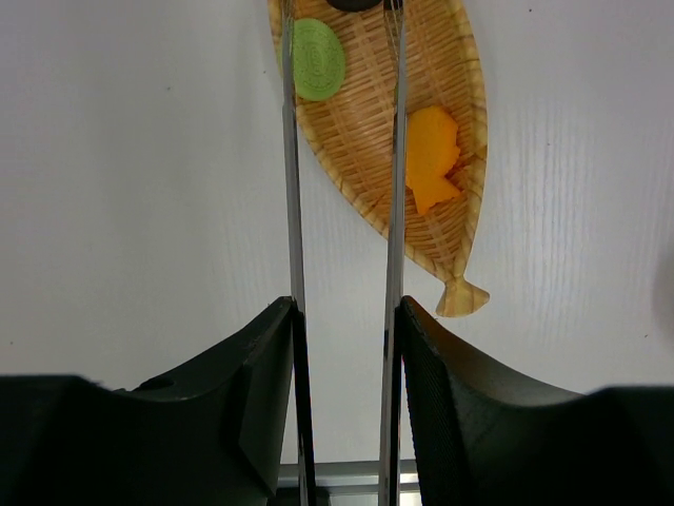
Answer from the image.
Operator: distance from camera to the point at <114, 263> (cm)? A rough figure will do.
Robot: 31 cm
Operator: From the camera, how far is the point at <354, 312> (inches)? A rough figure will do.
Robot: 12 in
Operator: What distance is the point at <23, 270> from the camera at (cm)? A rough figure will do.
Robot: 31 cm
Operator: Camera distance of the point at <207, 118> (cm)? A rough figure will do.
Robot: 27 cm
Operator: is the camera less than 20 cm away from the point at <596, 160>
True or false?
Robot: false
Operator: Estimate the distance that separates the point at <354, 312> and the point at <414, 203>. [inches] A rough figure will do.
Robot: 4 in
